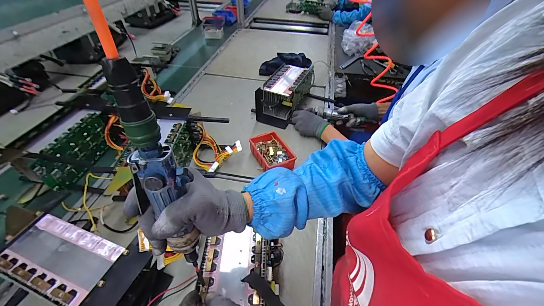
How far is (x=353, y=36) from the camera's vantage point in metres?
1.355

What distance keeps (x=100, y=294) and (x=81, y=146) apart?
0.502m

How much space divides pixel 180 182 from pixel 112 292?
0.277 m

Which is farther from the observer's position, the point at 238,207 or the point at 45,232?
the point at 45,232

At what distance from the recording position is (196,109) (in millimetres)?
961

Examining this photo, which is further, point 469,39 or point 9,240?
point 9,240

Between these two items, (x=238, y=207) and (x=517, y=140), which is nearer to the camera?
(x=517, y=140)

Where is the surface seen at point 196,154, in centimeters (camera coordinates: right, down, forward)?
(-23.8, 0.5, 74.5)

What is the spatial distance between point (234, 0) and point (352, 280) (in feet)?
9.149

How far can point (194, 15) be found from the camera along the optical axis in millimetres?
1968

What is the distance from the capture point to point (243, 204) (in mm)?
296

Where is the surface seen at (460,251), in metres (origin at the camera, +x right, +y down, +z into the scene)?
(0.121, 0.063, 0.150)

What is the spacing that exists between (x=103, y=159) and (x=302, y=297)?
0.734m

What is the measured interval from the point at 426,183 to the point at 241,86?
102.1cm

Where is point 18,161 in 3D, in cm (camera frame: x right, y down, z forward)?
(-66.4, 2.2, 61.7)

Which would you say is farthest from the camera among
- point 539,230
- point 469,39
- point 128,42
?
point 128,42

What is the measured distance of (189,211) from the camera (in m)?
0.239

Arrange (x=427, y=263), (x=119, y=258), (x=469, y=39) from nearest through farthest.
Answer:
(x=427, y=263), (x=469, y=39), (x=119, y=258)

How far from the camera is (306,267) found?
532 millimetres

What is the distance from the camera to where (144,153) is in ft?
0.716

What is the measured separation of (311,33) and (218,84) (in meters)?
1.076

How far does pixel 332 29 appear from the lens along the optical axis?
1.778 meters

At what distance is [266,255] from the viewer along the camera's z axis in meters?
0.423
